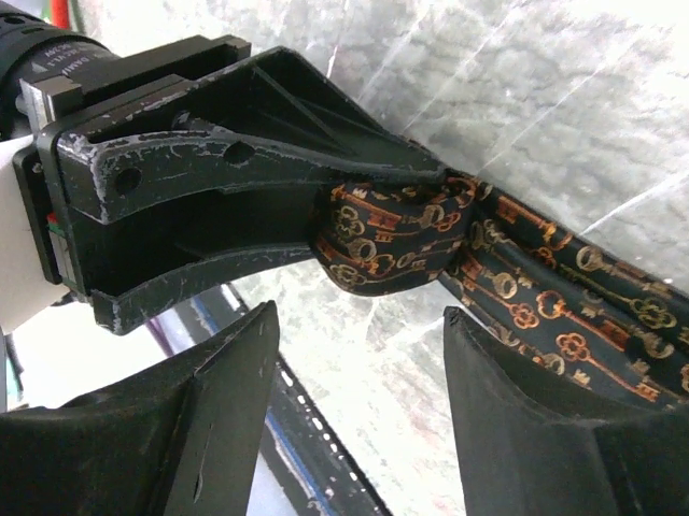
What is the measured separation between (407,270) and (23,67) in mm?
145

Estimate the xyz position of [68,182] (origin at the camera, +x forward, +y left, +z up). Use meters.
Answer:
(0.124, 0.071, 0.020)

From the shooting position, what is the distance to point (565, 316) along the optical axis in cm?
15.3

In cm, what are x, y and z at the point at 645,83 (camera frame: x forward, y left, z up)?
(12.5, -8.5, 4.9)

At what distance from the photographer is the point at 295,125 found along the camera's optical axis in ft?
0.550

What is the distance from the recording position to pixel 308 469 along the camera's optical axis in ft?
1.173

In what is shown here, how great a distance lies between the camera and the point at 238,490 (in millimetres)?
111

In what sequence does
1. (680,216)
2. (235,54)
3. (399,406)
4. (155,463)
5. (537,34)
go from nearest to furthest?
(155,463)
(680,216)
(537,34)
(235,54)
(399,406)

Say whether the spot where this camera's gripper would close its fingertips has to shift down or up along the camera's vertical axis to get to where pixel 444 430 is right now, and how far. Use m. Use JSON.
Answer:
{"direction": "down", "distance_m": 0.067}

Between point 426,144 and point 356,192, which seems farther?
point 426,144

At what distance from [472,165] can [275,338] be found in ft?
0.321

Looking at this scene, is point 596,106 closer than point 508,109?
Yes

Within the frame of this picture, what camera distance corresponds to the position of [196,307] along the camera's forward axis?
457mm

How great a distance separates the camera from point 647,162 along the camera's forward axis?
12.9cm

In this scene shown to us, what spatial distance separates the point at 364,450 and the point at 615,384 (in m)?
0.182

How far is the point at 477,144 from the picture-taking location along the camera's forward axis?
17.3cm

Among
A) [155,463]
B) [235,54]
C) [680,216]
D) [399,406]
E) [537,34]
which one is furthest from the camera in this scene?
[399,406]

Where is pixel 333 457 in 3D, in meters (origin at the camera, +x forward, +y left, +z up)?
(0.324, 0.007, -0.138)

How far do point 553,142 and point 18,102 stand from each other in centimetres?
17.6

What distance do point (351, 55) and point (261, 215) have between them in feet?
0.304

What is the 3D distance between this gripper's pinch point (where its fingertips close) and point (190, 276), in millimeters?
63

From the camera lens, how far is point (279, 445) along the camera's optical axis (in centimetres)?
38.1

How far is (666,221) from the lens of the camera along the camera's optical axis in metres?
0.129

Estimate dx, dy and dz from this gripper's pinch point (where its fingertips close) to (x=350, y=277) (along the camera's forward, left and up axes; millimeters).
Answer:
(18, 2, 11)

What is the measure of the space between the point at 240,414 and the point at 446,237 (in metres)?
0.092

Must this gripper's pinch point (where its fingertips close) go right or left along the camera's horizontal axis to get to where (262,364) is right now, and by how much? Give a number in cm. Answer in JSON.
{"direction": "left", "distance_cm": 2.7}
